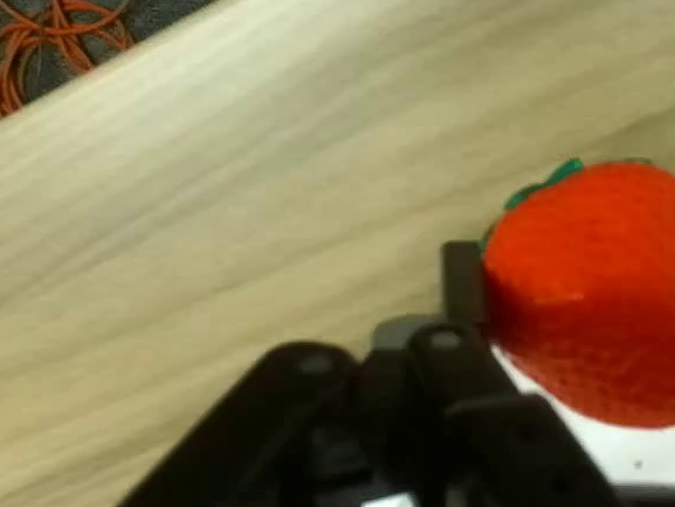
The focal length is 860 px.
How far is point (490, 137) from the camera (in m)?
0.22
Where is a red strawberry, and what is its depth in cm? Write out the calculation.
Pixel: (603, 251)
Endpoints: (605, 164), (605, 420)
Apparent size = 420 - 164 = 256 px
Physical size ~ 4.6 cm
Distance = focal length * physical size / apparent size = 860 * 4.6 / 256 = 15.5 cm
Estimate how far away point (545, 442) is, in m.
0.10
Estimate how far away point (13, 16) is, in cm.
132.5
